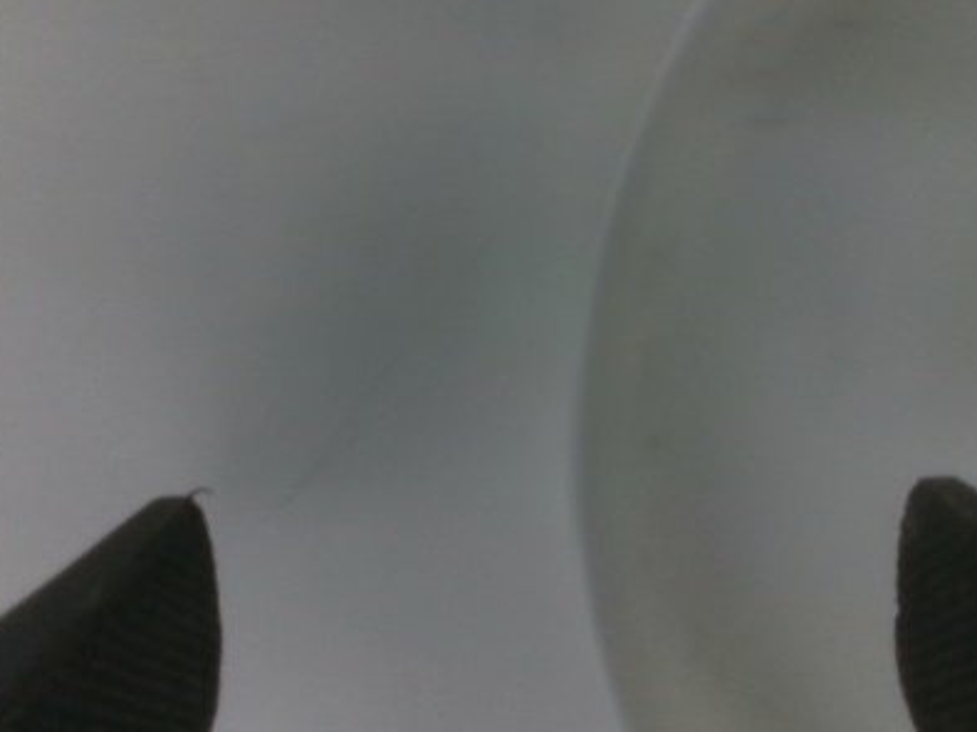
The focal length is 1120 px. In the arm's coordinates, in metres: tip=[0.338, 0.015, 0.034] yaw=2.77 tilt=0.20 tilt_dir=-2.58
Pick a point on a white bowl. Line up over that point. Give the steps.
White bowl: pixel (958, 258)
Where the gripper would land: (537, 486)
Gap right in the image ≈ 0.054 m
Gap up in the image ≈ 0.025 m
Image right, in the arm's axes = (cos(yaw), sin(yaw)) = (cos(2.77), sin(2.77)) = (-0.932, 0.363)
Image up, in the arm's axes = (-sin(yaw), cos(yaw)) = (-0.363, -0.932)
Move = gap right * image right + gap up * image up = 0.054 * (-0.932, 0.363) + 0.025 * (-0.363, -0.932) = (-0.059, -0.004) m
Target = tip + move = (0.338, 0.015) + (-0.059, -0.004) = (0.279, 0.011) m
Length of the move = sqrt((-0.059)^2 + (-0.004)^2) = 0.059 m
Lined up already (within 0.02 m)? 0.059 >= 0.02, so no
